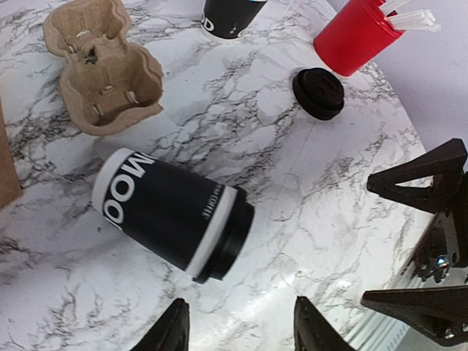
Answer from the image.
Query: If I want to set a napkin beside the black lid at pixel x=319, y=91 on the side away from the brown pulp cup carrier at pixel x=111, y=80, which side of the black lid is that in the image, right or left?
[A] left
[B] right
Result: [B] right
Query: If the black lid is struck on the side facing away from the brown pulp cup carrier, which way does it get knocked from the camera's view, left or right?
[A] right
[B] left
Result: [B] left
